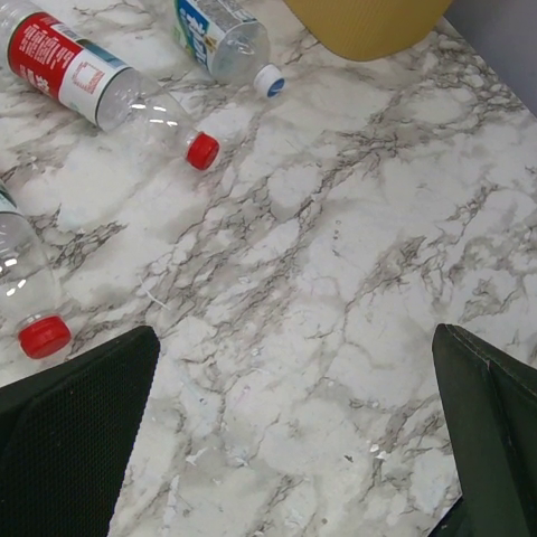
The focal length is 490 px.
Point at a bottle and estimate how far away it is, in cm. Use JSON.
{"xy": [57, 60], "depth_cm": 41.4}
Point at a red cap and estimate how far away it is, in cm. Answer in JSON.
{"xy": [45, 336], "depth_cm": 34.0}
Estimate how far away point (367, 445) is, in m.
0.43
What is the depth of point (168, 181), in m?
0.47
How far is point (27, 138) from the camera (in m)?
0.44
